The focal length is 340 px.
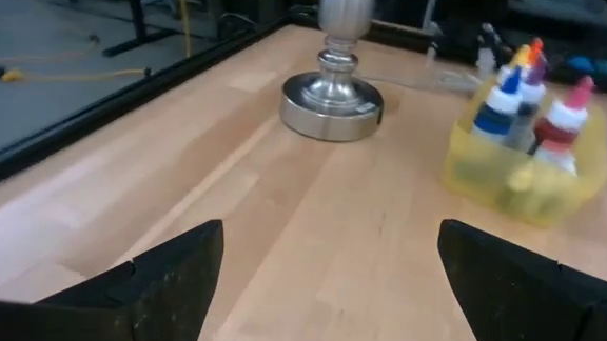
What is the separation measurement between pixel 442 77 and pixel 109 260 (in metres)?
0.551

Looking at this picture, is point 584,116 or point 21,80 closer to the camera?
point 584,116

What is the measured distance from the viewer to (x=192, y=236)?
91 mm

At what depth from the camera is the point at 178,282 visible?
76mm

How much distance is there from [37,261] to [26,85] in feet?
8.277

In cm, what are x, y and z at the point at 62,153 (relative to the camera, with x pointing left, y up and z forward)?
(24.6, 1.8, 34.4)

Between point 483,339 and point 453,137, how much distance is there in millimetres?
279

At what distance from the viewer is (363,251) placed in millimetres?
283

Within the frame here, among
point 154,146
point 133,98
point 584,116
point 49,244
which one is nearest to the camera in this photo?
point 49,244

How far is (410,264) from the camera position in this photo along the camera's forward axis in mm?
275

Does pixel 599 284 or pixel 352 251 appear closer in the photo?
pixel 599 284

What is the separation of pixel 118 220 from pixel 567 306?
29.9 centimetres

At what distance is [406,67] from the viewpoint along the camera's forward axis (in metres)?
0.634

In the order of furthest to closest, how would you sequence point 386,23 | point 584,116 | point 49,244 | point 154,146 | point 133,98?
point 386,23, point 133,98, point 154,146, point 584,116, point 49,244

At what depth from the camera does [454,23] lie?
668mm

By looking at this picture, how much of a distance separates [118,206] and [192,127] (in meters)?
0.143

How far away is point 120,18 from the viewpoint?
11.107 ft

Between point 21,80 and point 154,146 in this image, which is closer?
point 154,146

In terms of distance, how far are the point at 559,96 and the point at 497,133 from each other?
1.279 feet

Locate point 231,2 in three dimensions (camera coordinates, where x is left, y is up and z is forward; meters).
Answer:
(0.533, 1.236, 2.523)

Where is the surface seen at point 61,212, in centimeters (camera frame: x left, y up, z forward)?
(20.6, -3.5, 28.6)

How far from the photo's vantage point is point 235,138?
39.5cm

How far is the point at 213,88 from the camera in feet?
1.615
